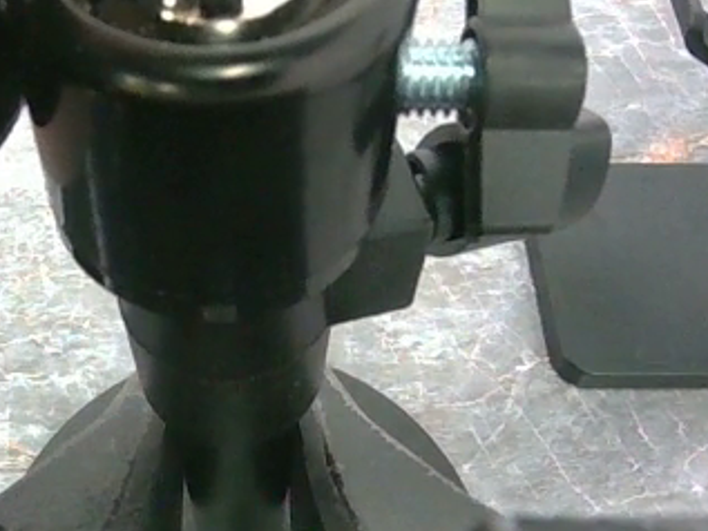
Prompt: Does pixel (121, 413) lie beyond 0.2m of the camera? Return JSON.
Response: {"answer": false}

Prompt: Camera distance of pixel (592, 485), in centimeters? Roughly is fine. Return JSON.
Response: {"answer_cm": 23}

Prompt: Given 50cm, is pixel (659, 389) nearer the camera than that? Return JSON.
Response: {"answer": true}

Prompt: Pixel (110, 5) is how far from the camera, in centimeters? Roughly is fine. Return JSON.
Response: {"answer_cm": 6}

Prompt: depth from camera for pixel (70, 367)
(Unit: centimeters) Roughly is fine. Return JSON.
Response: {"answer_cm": 23}

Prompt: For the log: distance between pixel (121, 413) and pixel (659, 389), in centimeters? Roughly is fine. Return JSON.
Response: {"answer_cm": 17}

